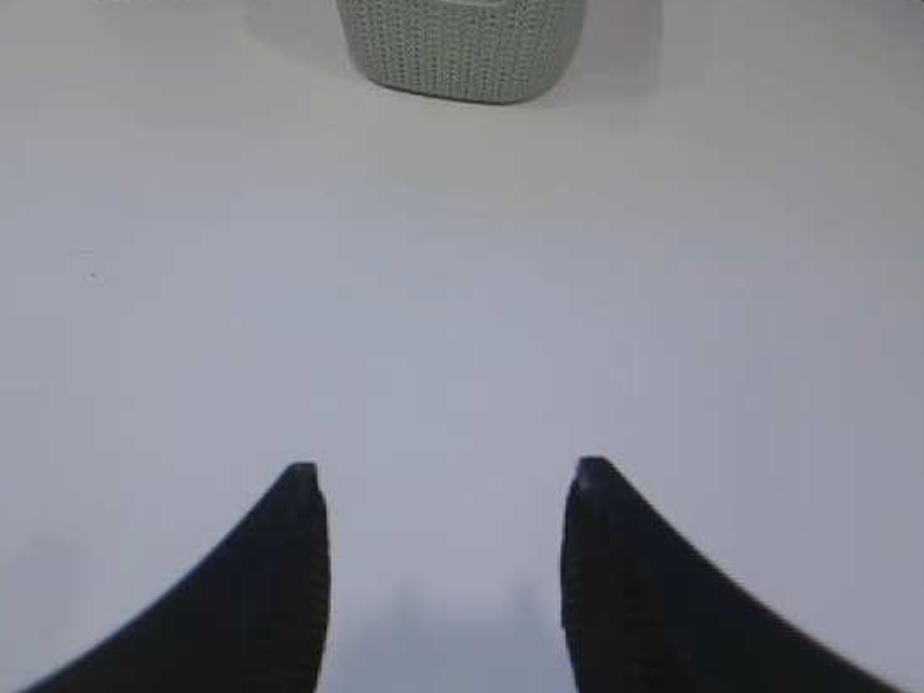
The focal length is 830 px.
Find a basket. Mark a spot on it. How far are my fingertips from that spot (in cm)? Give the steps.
Where the fingertips would meet: pixel (442, 485), depth ≈ 12.1 cm
Basket: pixel (437, 19), depth ≈ 46.6 cm
Forward = object depth - fingertip depth = 46.6 - 12.1 = 34.5 cm
Right of the fingertips ≈ -0.6 cm
Down from the fingertips ≈ -18.7 cm
Distance = √(forward² + right² + down²) = √(34.5² + (-0.6)² + (-18.7)²) = 39.2 cm
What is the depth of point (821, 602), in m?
0.339
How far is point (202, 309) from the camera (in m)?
0.411
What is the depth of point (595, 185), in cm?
48.1
